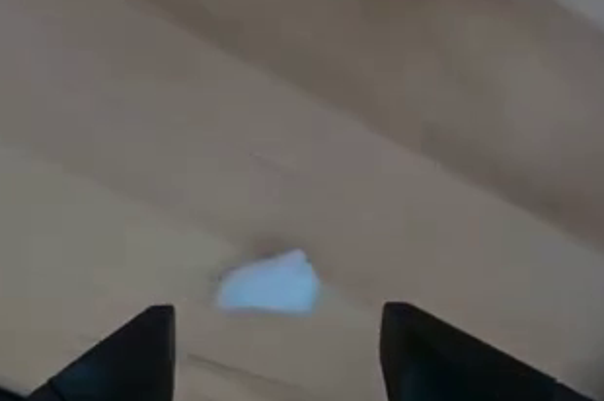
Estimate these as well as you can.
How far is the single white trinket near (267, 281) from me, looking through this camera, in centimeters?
17.2

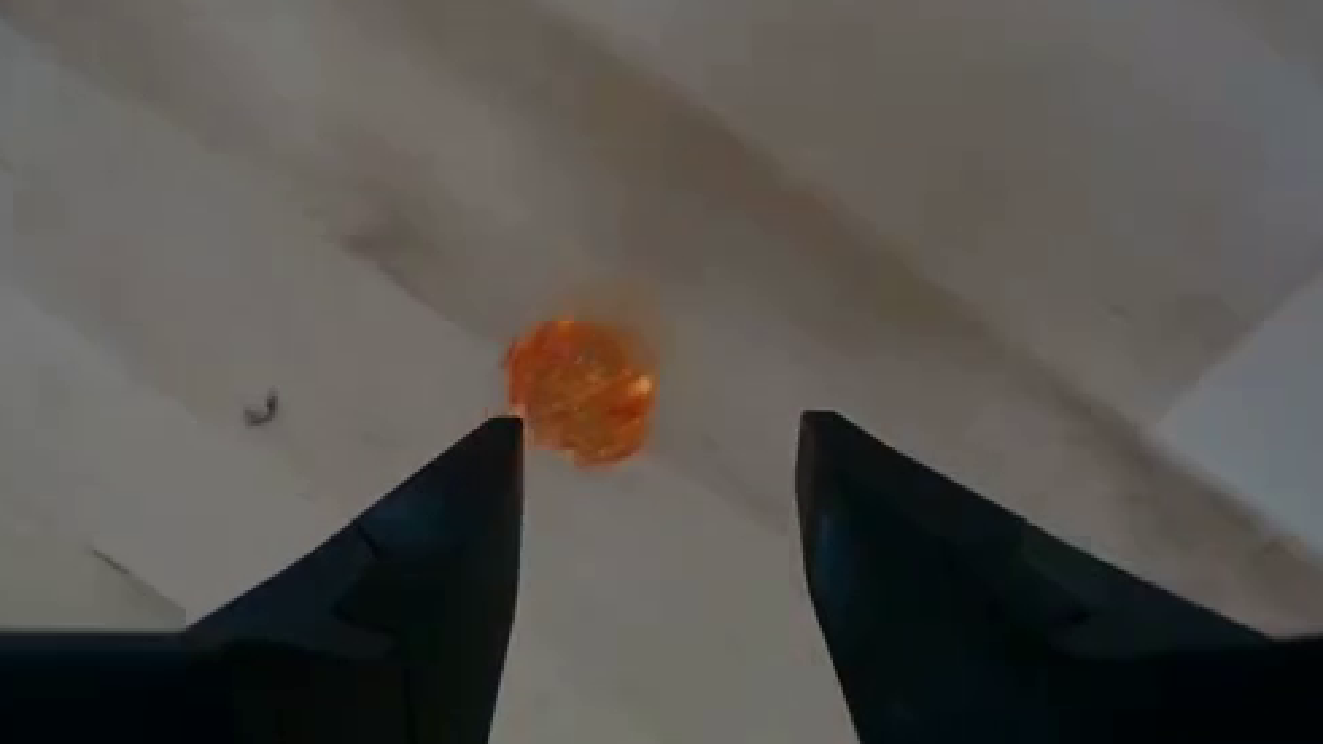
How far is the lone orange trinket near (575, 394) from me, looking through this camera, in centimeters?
13.6

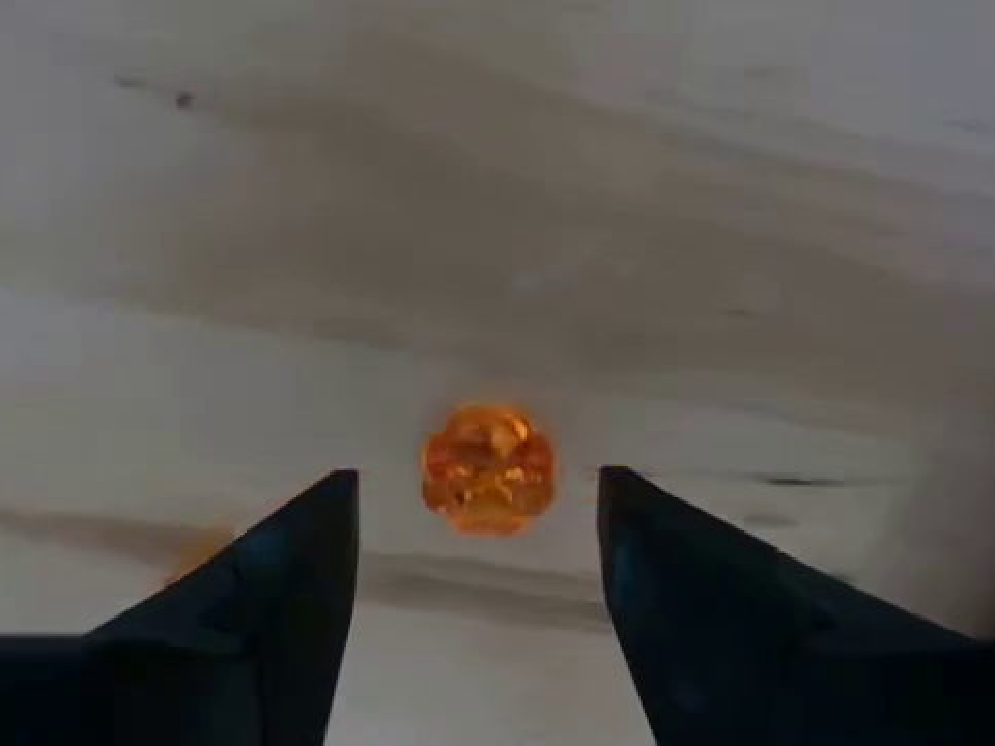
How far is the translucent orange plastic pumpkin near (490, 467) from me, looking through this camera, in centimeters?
11.4

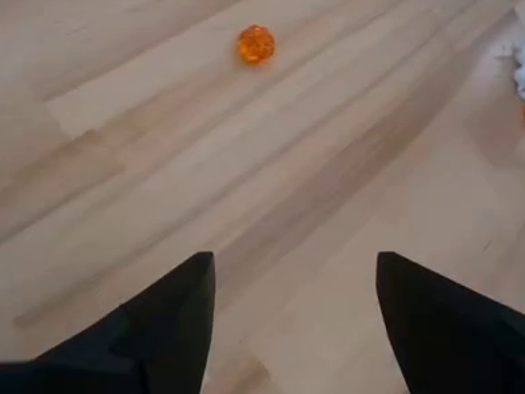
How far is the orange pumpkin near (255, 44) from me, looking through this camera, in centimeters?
26.5

